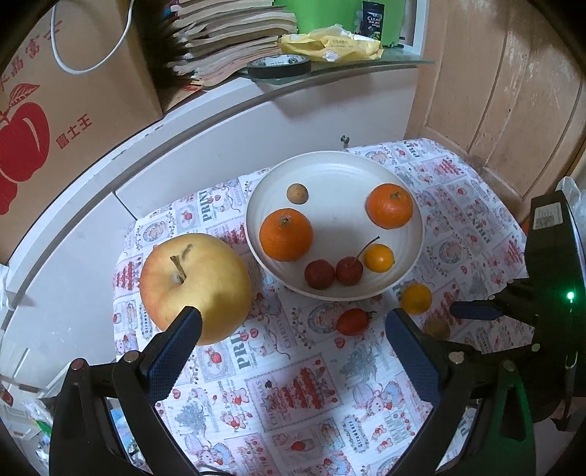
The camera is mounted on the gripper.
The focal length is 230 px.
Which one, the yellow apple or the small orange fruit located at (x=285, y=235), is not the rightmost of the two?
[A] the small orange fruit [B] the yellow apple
[B]
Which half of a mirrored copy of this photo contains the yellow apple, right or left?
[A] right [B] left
[A]
